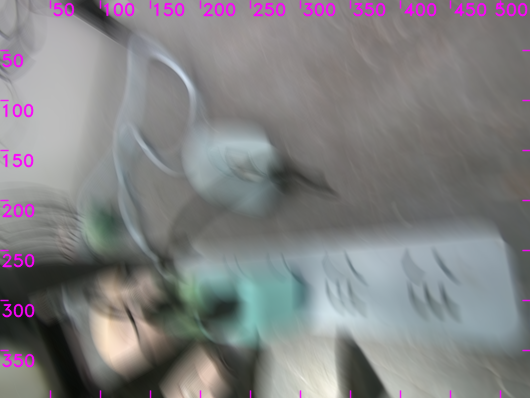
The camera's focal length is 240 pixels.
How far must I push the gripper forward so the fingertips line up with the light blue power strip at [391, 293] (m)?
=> 0.027 meters
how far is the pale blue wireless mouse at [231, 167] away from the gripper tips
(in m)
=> 0.138 meters
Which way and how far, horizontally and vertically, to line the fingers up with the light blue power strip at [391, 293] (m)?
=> right: 0.044 meters, then up: 0.002 meters
